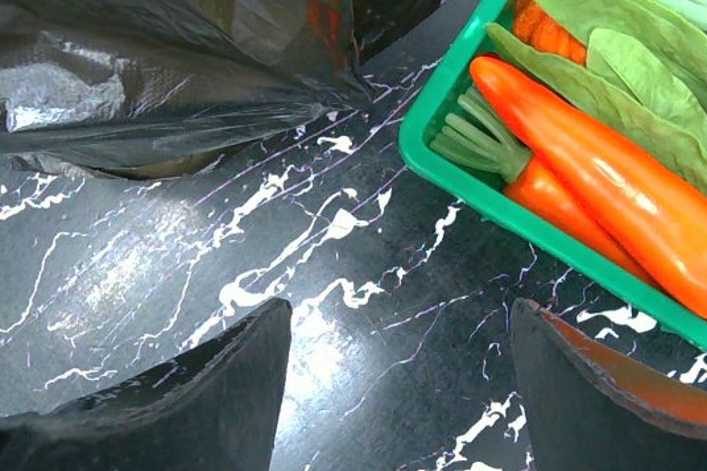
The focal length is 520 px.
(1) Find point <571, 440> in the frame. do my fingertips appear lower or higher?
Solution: higher
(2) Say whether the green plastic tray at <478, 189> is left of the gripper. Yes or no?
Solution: no
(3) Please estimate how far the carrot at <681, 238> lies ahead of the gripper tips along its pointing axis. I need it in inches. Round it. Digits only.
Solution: 3
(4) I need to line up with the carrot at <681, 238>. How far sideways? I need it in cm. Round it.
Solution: right: 13
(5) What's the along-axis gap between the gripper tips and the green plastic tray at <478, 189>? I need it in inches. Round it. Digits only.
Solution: 4
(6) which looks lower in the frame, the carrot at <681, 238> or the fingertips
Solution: the fingertips
